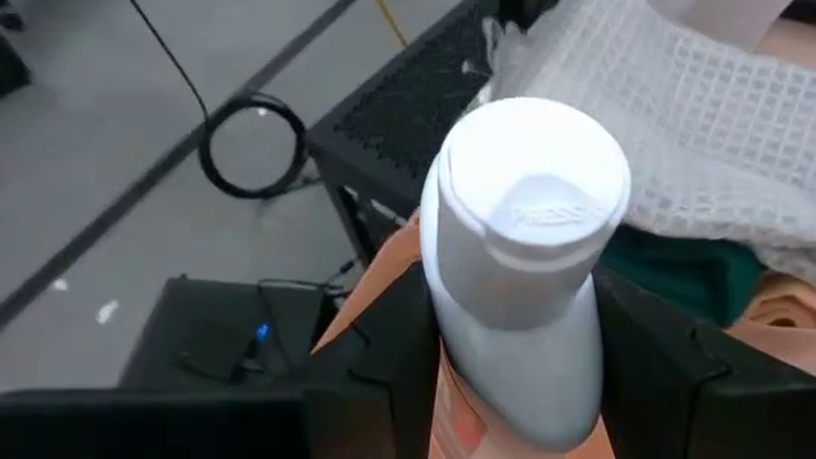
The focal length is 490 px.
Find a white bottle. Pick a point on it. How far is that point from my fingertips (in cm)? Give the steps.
Where the fingertips would meet: pixel (504, 278), depth ≈ 11.0 cm
White bottle: pixel (529, 267), depth ≈ 6.5 cm
Forward = object depth - fingertip depth = 6.5 - 11.0 = -4.5 cm
Right of the fingertips ≈ -0.1 cm
Down from the fingertips ≈ -0.9 cm
Distance = √(forward² + right² + down²) = √((-4.5)² + (-0.1)² + (-0.9)²) = 4.6 cm
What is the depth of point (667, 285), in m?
0.198
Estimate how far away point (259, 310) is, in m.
0.638
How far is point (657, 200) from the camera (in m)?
0.185
